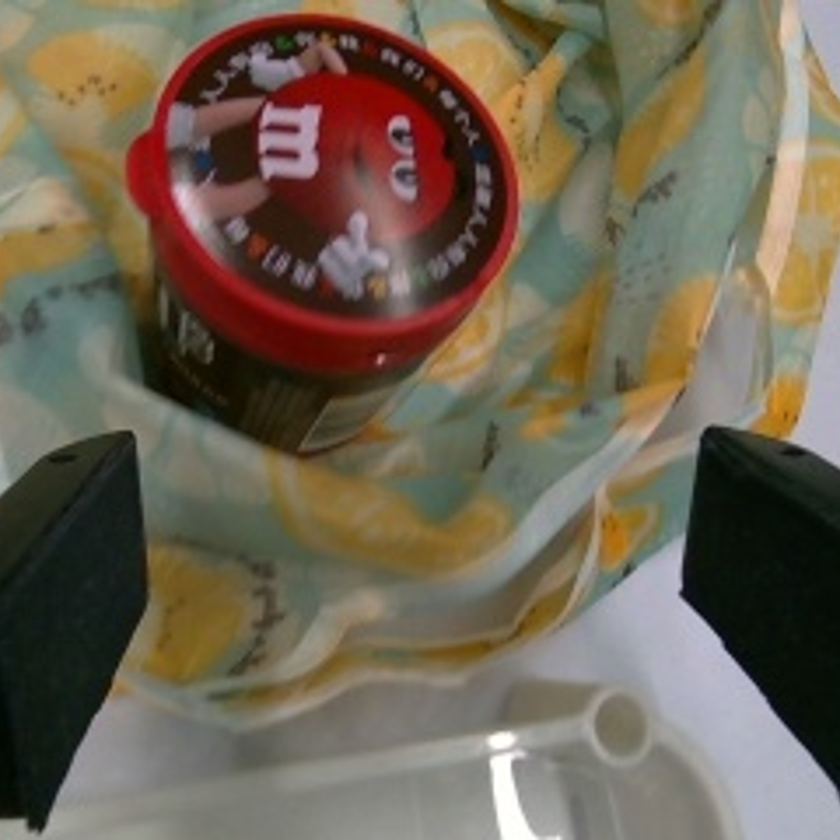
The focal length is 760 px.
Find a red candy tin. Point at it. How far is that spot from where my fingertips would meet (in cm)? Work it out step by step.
Where the fingertips would meet: at (412, 463), depth ≈ 11.2 cm
Red candy tin: at (320, 166), depth ≈ 12.7 cm
Ahead = object depth - fingertip depth = 12.7 - 11.2 = 1.5 cm
Right of the fingertips ≈ -1.4 cm
Down from the fingertips ≈ -4.9 cm
Distance = sqrt(ahead^2 + right^2 + down^2) = sqrt(1.5^2 + (-1.4)^2 + (-4.9)^2) = 5.3 cm
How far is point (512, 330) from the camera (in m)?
0.201
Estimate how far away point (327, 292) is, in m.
0.121
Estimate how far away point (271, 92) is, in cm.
12.9
